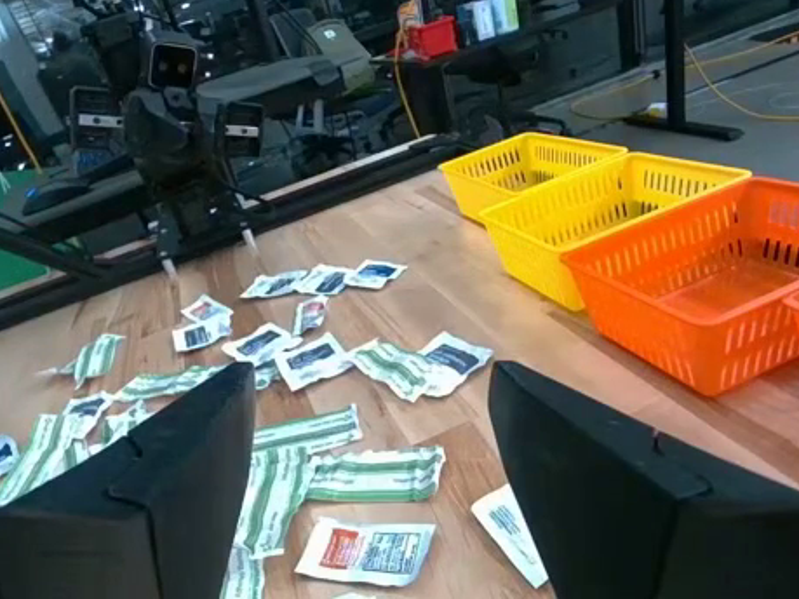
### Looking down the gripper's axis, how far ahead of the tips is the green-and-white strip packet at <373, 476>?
around 6.4 inches

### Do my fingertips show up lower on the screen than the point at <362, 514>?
no

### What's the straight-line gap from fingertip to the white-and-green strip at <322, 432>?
around 10.3 inches

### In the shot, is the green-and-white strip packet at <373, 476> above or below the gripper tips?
below

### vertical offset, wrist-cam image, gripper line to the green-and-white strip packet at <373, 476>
6.1 inches down

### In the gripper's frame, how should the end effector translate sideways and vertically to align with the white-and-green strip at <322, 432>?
0.6 inches left, then 6.2 inches down

